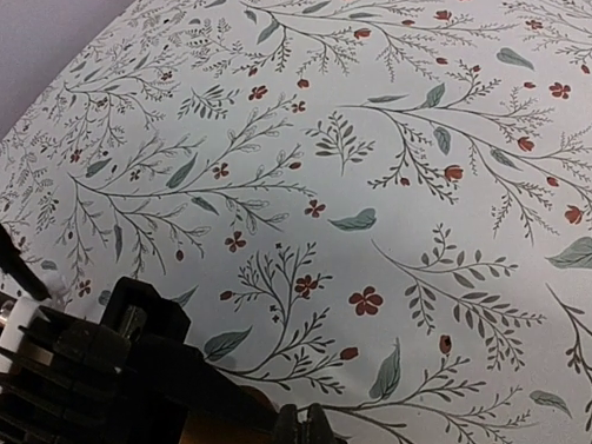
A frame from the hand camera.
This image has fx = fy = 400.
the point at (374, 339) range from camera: 19.8 cm
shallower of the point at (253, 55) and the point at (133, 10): The point at (253, 55)
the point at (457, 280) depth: 19.8 cm
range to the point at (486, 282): 19.2 cm
